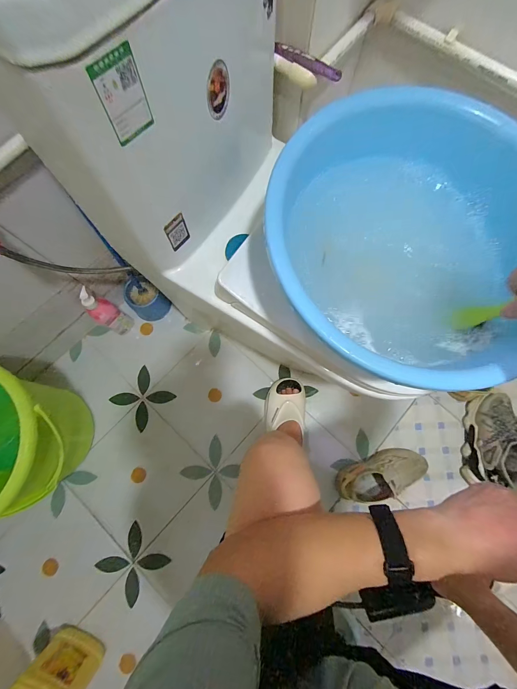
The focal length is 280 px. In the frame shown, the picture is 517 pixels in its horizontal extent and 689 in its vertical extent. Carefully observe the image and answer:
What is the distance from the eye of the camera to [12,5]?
0.177 m

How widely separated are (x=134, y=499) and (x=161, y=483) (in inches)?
3.24

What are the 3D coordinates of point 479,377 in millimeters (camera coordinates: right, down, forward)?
(239, 36, 304)

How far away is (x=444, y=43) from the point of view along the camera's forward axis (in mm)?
459

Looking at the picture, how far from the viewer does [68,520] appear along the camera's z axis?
754mm

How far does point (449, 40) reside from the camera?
0.455 metres

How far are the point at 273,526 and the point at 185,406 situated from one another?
22.76 inches

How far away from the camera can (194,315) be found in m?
0.864

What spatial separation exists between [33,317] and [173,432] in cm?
46.7

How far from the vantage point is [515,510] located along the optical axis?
284 mm

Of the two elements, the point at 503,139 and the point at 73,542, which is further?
the point at 73,542

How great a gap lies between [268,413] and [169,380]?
12.44 inches

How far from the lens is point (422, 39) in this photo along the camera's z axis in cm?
46.9

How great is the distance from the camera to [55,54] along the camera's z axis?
0.669ft

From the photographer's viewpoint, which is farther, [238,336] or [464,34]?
[238,336]

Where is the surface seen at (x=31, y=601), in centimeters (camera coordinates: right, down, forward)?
(-56.8, 64.5, 70.3)

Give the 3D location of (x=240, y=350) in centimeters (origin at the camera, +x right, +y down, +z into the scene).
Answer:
(-5.6, 2.0, 86.4)

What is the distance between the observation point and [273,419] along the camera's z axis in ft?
2.520

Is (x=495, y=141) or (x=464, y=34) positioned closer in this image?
(x=495, y=141)

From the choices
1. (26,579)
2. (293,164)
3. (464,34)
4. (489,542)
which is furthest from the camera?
(26,579)

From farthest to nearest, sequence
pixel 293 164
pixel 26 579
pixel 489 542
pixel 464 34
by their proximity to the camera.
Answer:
pixel 26 579 > pixel 464 34 > pixel 293 164 > pixel 489 542

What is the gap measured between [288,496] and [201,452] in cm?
53.3

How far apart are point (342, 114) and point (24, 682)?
3.669 feet
